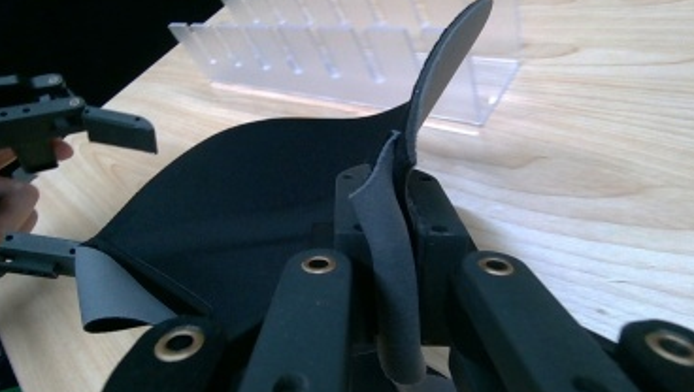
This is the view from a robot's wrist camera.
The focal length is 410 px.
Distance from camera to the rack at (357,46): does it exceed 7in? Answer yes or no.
Yes
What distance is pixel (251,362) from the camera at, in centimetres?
5.3cm
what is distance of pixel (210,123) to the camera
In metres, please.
0.370m
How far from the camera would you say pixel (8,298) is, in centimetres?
31.2cm
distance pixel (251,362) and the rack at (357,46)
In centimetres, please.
23.6cm
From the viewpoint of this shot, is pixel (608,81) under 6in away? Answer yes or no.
No
